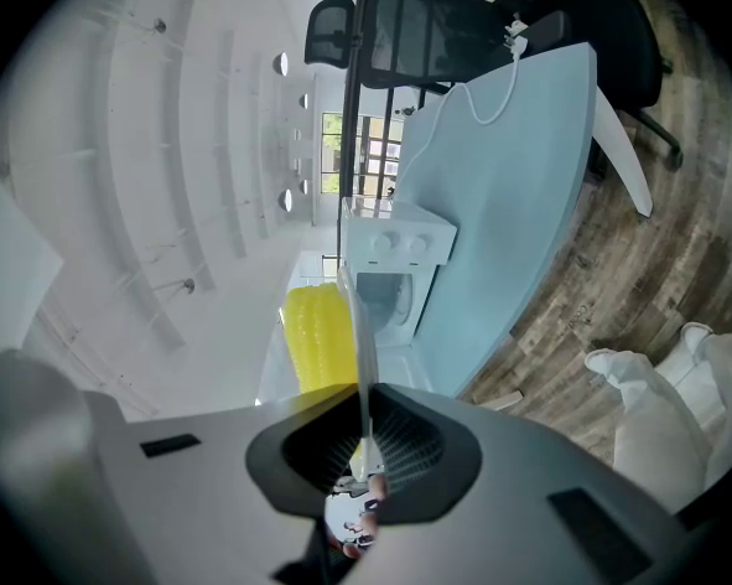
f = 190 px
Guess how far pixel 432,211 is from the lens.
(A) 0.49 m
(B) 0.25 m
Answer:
(A) 0.49 m
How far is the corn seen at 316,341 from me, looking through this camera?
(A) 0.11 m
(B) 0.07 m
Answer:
(A) 0.11 m
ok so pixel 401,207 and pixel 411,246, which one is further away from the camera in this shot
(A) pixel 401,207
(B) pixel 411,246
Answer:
(A) pixel 401,207
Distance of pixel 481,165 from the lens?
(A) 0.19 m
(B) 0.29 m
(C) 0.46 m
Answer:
(B) 0.29 m
